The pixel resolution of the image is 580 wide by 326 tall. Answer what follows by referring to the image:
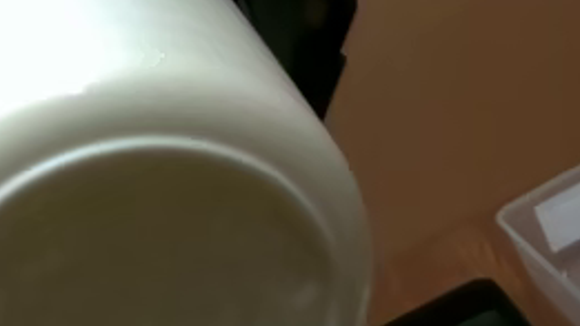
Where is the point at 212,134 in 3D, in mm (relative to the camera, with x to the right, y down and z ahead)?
(-7, -3, 65)

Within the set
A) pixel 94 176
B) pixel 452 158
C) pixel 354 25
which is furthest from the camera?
pixel 452 158

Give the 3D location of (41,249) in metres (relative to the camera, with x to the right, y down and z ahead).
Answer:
(-0.023, 0.008, 0.064)

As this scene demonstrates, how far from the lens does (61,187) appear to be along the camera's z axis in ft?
0.203

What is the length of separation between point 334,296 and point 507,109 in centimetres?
92.9

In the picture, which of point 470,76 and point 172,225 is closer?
point 172,225

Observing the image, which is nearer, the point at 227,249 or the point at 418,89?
the point at 227,249

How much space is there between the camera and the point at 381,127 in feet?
3.120

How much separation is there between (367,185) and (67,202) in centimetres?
92.0

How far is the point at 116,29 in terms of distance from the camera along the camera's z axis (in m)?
0.074

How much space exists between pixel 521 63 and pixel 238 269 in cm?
92.9

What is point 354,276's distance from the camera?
0.077 metres

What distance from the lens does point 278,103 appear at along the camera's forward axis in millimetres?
72

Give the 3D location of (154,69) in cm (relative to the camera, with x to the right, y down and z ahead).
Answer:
(-1.2, -0.8, 6.7)

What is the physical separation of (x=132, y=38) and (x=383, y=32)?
86.2 cm

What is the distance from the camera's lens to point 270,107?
7.1 cm

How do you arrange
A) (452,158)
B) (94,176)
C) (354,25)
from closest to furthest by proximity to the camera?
(94,176), (354,25), (452,158)

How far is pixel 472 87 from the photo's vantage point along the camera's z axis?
94.4 centimetres

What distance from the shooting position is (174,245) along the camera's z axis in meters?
0.069

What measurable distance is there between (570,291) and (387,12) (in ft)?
1.368

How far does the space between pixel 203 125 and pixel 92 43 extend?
1.5 centimetres

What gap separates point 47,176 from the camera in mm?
61
